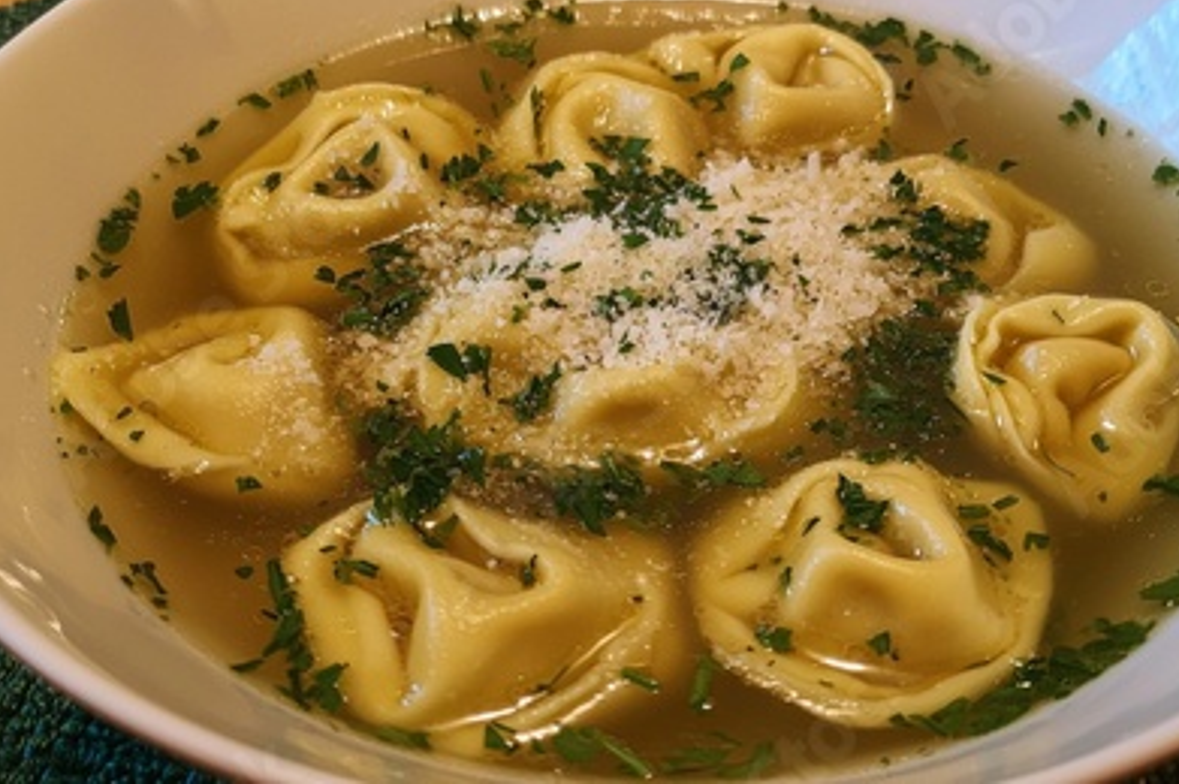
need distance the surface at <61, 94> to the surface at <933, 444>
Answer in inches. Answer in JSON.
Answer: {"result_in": 4.3}
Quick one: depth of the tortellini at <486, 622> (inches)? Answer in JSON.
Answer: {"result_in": 8.9}
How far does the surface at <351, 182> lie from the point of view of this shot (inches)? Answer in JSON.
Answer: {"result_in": 11.2}
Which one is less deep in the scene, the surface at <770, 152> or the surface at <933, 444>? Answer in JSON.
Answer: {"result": "surface at <933, 444>"}
